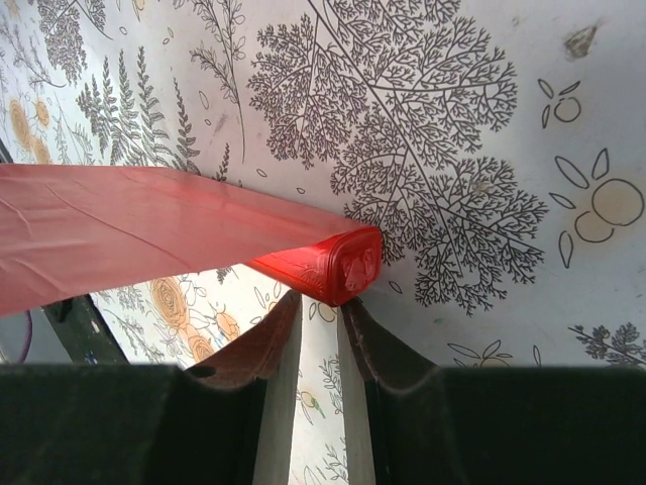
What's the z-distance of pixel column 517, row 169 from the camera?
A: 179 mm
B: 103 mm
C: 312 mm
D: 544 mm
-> B
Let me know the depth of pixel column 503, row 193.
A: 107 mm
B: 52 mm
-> A
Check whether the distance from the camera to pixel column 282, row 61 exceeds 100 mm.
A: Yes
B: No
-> A
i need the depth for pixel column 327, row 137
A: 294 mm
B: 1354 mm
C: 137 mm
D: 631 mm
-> C
